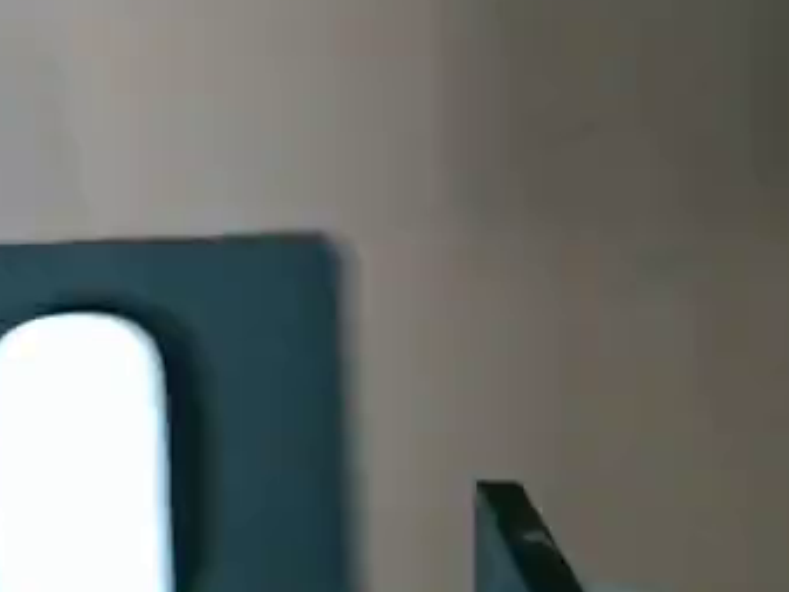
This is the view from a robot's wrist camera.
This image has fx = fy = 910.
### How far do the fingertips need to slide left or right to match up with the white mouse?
left: 55 millimetres

